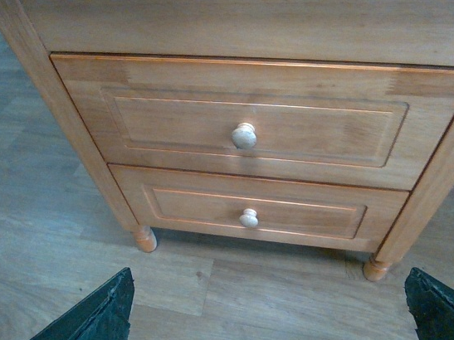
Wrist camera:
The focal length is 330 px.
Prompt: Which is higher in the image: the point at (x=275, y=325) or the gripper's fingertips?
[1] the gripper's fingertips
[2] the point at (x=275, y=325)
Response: 1

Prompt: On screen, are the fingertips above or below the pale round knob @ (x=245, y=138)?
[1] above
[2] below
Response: 2

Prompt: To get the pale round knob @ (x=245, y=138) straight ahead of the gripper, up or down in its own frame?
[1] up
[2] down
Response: 2

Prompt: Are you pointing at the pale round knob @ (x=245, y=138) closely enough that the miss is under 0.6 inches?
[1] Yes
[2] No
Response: 2

